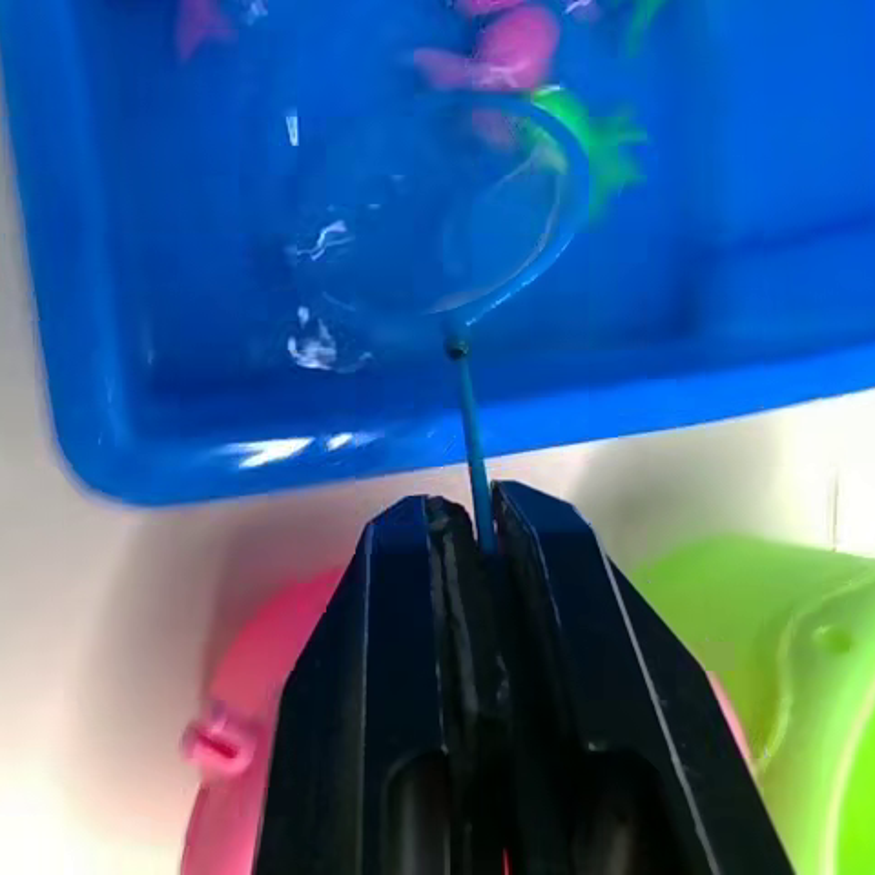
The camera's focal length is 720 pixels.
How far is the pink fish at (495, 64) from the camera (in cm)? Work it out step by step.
True size ≈ 1.6 cm
Opposite edges: (481, 31), (506, 89)
Apparent size = √((506 - 481)² + (89 - 31)²) = 63 px
Distance from the camera = focal length · true size / apparent size = 720 · 1.6 / 63 = 18.3 cm
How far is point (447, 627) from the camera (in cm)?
6.6
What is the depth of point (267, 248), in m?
0.17
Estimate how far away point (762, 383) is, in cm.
16.8
